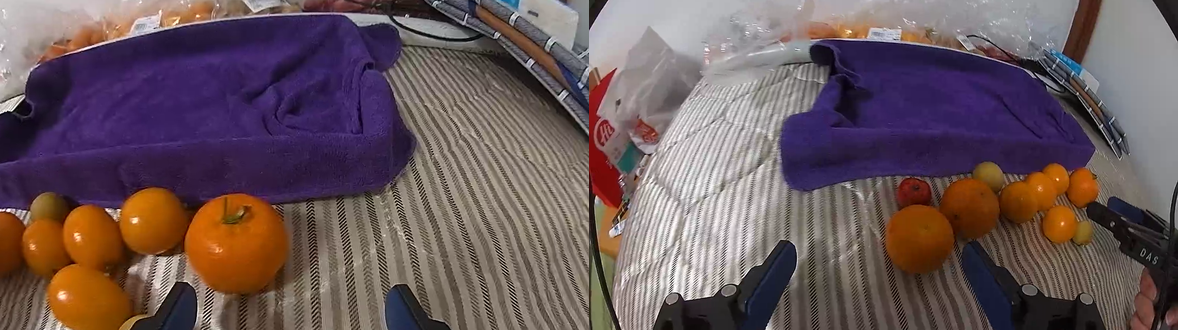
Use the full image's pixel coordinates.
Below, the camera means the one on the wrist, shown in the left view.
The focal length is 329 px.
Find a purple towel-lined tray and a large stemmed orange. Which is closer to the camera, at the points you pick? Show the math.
Purple towel-lined tray: at (198, 107), depth ≈ 23.4 cm
Large stemmed orange: at (237, 242), depth ≈ 12.2 cm
Compare the depths: 12.2 < 23.4
Closer: large stemmed orange
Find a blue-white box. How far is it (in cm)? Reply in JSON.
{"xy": [528, 6], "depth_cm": 24.2}
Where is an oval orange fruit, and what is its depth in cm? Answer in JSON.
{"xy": [89, 298], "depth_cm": 11.6}
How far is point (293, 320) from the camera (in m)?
0.130
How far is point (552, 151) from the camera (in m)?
0.188
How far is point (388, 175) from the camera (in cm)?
16.5
